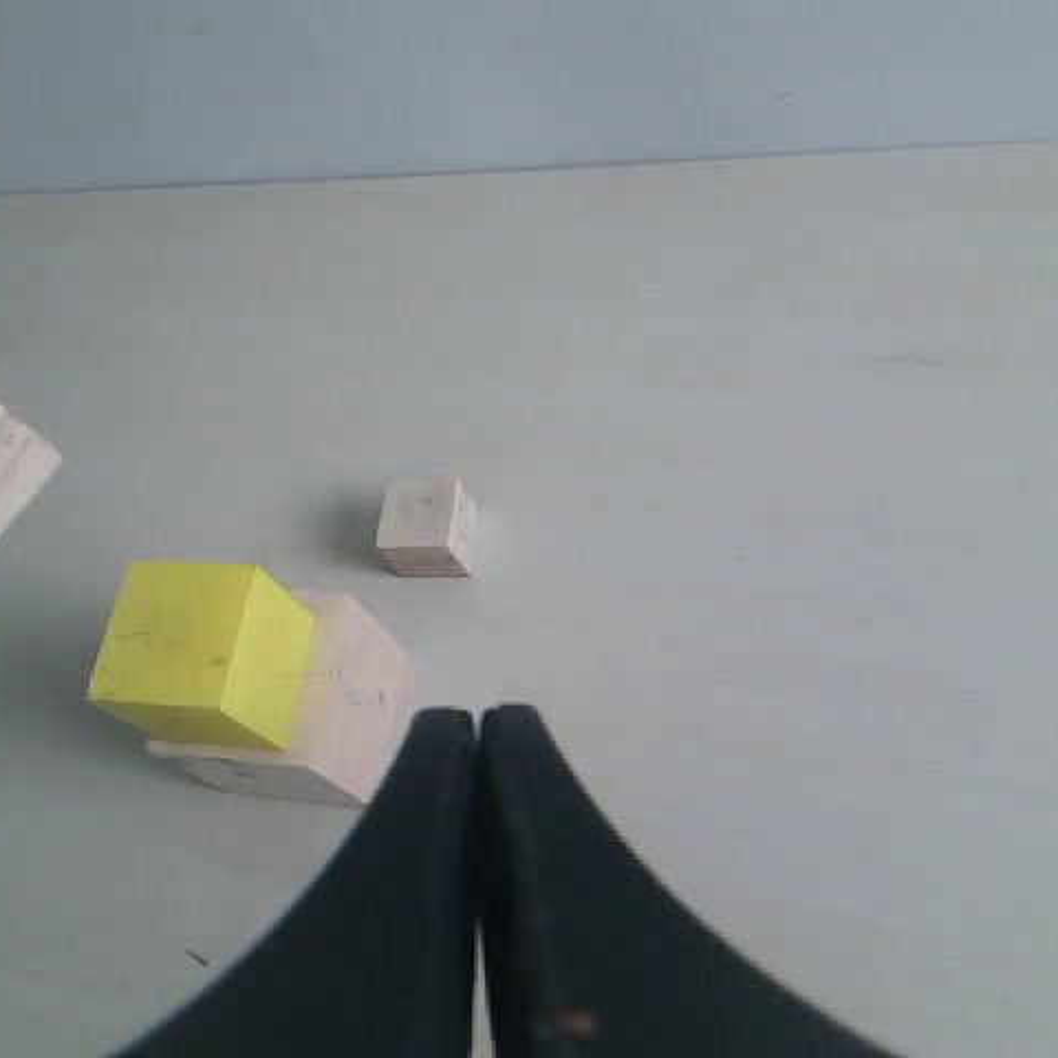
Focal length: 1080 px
Input: Reading the objects left to right like words in a sentence, does the yellow cube seen at <206, 655> come before or after the small wood cube seen at <430, 512>?
Output: before
Input: Moving a pointer leftward across the image, is the yellow cube seen at <206, 655> reached after the small wood cube seen at <430, 512>?
Output: yes
Input: Of the two sideways gaps around the pale wood cube seen at <342, 743>, is the gap to the left border the larger one?
Output: no
